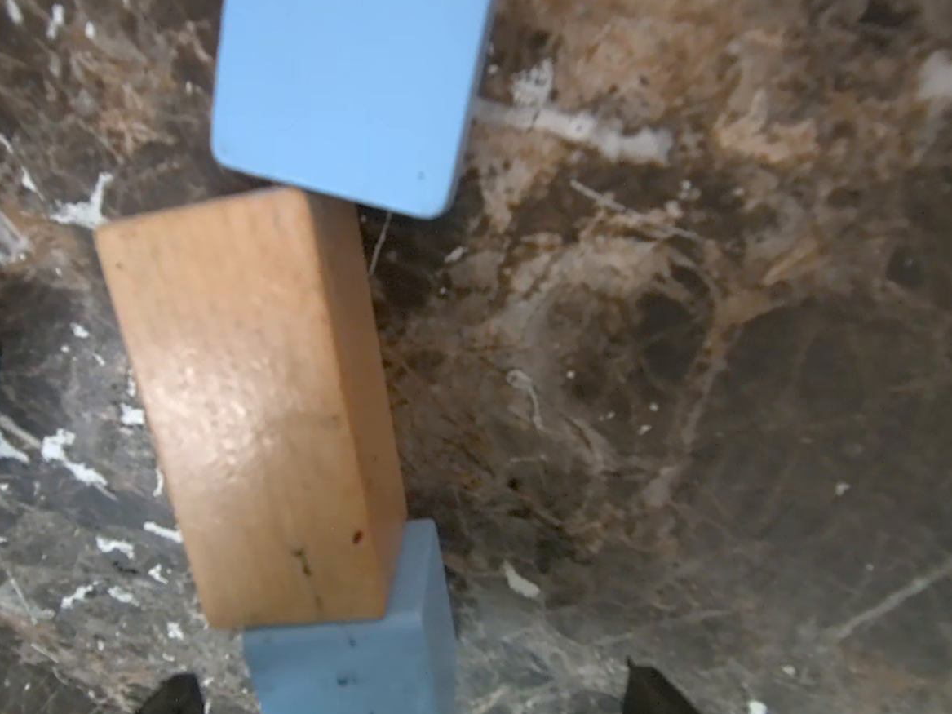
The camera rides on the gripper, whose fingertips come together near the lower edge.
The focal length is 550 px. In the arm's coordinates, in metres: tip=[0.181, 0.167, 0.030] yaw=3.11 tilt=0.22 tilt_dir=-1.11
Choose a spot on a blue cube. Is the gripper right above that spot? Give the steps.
Blue cube: at (352, 663)
Going straight down, the gripper lands at: (415, 700)
Offset right in the picture: about -0.009 m
Offset up in the picture: about 0.012 m
Picture right, in the arm's axes = (cos(yaw), sin(yaw)) = (cos(3.11), sin(3.11)) = (-1.000, 0.032)
Picture up, in the arm's axes = (-sin(yaw), cos(yaw)) = (-0.032, -1.000)
Move = offset right * picture right + offset up * picture up = -0.009 * (-1.000, 0.032) + 0.012 * (-0.032, -1.000) = (0.009, -0.012) m
New position = tip + move = (0.181, 0.167) + (0.009, -0.012) = (0.190, 0.155) m
Distance to move = sqrt(0.009^2 + (-0.012)^2) = 0.015 m
Lined up (within 0.02 m)? 0.015 < 0.02, so yes
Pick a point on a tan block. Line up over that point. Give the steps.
Tan block: at (250, 401)
Going straight down, the gripper lands at: (415, 700)
Offset right in the picture: about -0.022 m
Offset up in the picture: about 0.052 m
Picture right, in the arm's axes = (cos(yaw), sin(yaw)) = (cos(3.11), sin(3.11)) = (-1.000, 0.032)
Picture up, in the arm's axes = (-sin(yaw), cos(yaw)) = (-0.032, -1.000)
Move = offset right * picture right + offset up * picture up = -0.022 * (-1.000, 0.032) + 0.052 * (-0.032, -1.000) = (0.020, -0.053) m
New position = tip + move = (0.181, 0.167) + (0.020, -0.053) = (0.201, 0.114) m
Distance to move = sqrt(0.020^2 + (-0.053)^2) = 0.057 m
Lined up before moving (within 0.02 m)? 0.057 >= 0.02, so no
